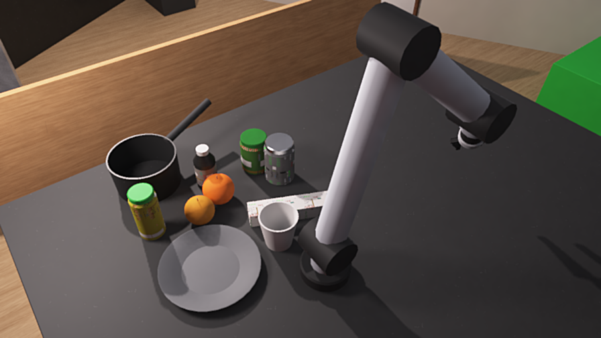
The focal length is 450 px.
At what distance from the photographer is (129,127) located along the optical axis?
1444mm

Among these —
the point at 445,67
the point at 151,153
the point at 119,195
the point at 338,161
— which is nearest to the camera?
the point at 445,67

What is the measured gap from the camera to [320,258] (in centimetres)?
89.2

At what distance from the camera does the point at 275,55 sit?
1663 mm

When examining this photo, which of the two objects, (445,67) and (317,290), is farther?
(317,290)

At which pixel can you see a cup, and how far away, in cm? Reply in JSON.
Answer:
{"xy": [278, 221], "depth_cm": 106.0}

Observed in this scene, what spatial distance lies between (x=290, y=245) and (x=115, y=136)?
0.740m

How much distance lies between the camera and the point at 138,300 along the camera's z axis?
94.0 centimetres

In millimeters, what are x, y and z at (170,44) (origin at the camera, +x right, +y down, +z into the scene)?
(-397, -381, 1368)

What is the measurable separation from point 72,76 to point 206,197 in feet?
1.778

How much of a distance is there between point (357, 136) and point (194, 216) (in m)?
0.482

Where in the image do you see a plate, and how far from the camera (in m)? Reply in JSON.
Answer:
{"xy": [208, 267], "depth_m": 0.996}

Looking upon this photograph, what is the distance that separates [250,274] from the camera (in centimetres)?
97.4

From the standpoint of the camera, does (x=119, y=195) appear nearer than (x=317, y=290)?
No

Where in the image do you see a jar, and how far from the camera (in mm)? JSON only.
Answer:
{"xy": [146, 211], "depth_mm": 978}

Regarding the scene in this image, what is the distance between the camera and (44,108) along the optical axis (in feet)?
4.058

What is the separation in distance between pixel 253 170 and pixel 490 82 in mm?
933

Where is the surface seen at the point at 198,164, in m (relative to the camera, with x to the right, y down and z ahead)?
(-0.254, -0.011, 1.111)

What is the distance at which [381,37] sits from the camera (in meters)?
0.650

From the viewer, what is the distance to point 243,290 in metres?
0.944
